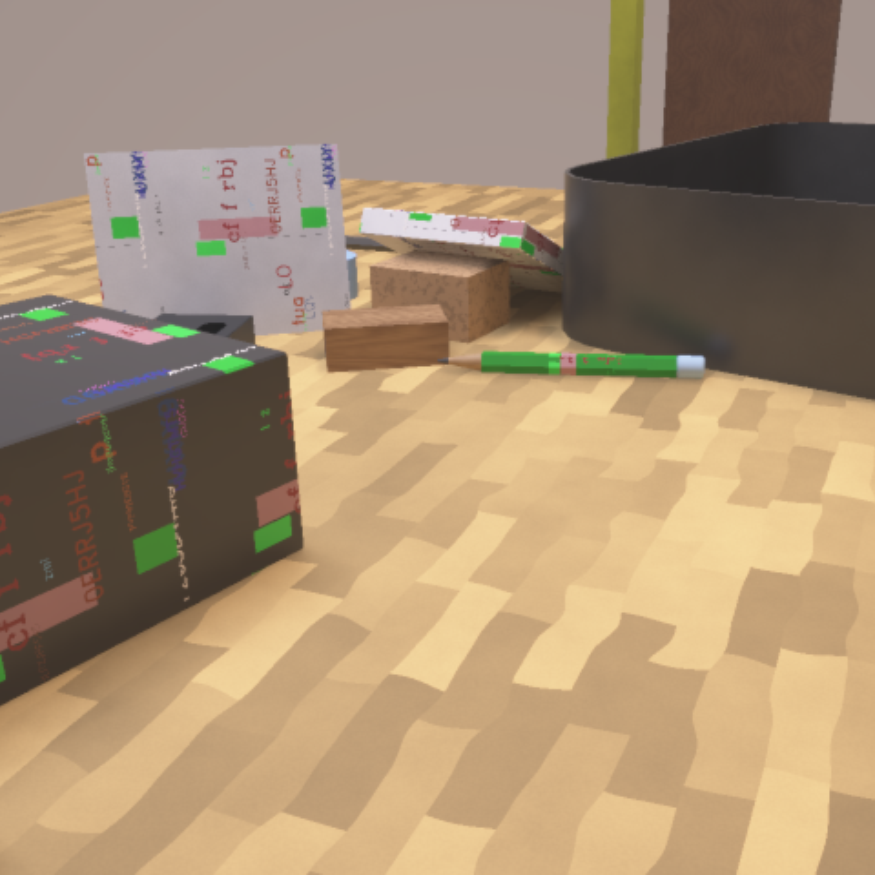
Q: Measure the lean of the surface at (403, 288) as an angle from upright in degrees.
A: 0 deg
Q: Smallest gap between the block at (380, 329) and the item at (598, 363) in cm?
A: 0.8cm
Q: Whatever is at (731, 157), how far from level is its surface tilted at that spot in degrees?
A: 90 deg
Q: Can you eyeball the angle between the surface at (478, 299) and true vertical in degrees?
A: 0 deg
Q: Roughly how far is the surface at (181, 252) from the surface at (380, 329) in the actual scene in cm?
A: 13.3cm
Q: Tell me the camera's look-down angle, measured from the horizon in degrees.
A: 22 deg
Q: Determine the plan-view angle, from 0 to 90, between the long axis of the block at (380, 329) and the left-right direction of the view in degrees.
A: 8 deg
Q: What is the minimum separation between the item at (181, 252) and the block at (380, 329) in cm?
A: 4.2cm
